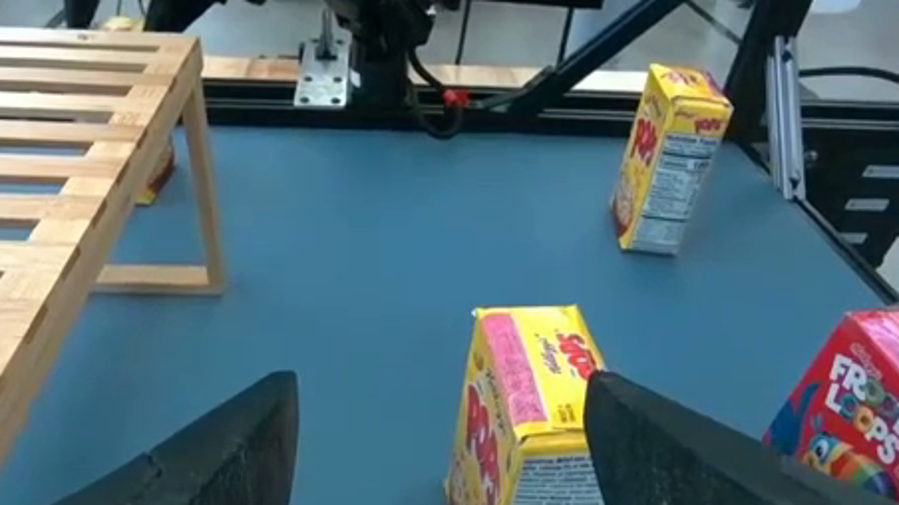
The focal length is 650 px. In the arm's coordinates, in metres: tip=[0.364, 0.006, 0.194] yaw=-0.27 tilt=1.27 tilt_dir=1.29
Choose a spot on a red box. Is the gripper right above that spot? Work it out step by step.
Red box: at (896, 410)
Where the gripper would land: below the image
Gap right in the image ≈ 0.186 m
Gap up in the image ≈ 0.088 m
Image right, in the arm's axes = (cos(yaw), sin(yaw)) = (cos(-0.27), sin(-0.27)) = (0.964, -0.267)
Image up, in the arm's axes = (-sin(yaw), cos(yaw)) = (0.267, 0.964)
Move = gap right × image right + gap up × image up = 0.186 × (0.964, -0.267) + 0.088 × (0.267, 0.964) = (0.203, 0.035) m
Target = tip + move = (0.364, 0.006) + (0.203, 0.035) = (0.567, 0.041) m
Length of the move = √(0.203² + 0.035²) = 0.206 m
Lined up (within 0.02 m)? 0.206 ≥ 0.02, so no
